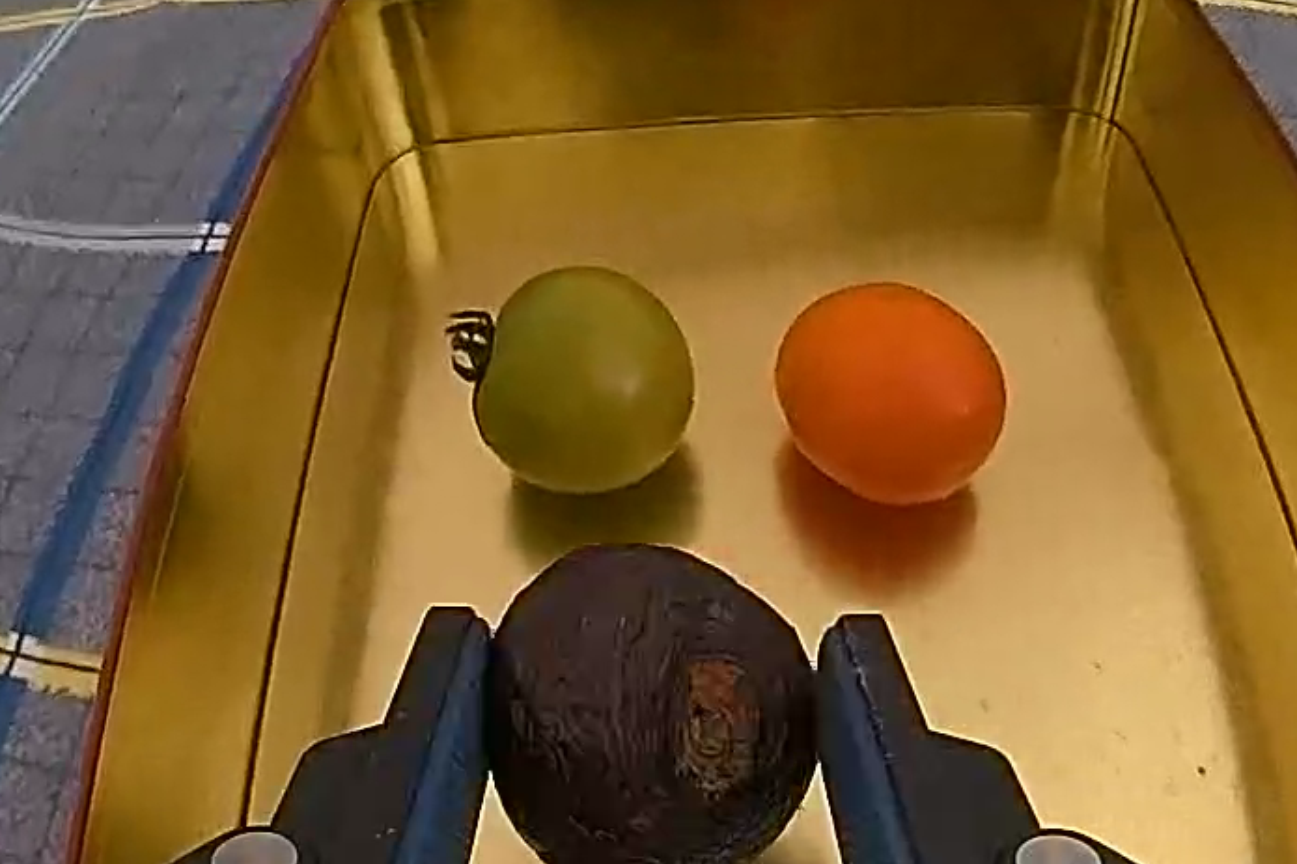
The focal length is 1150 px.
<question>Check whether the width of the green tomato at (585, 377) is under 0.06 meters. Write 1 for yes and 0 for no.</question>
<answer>1</answer>
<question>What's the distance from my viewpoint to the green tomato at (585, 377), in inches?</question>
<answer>7 inches.</answer>
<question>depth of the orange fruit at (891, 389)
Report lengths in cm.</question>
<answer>17 centimeters.</answer>
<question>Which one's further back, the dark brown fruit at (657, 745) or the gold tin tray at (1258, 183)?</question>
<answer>The gold tin tray.</answer>
